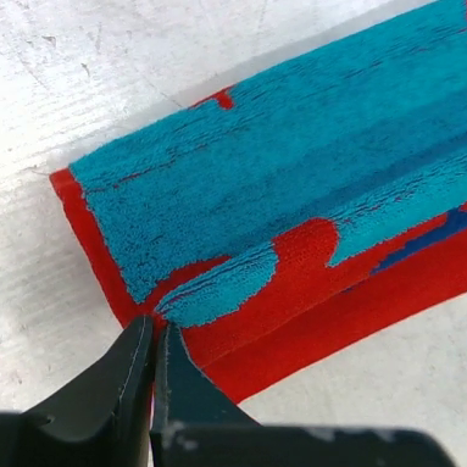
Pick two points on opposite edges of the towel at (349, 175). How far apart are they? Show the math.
Real size ≈ 13.0 cm
Opposite edges: (296, 59), (412, 313)
Size in pixels = sqrt((412 - 296)^2 + (313 - 59)^2) = 279 px
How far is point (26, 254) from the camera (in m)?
0.209
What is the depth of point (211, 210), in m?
0.199
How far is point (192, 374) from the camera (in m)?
0.098
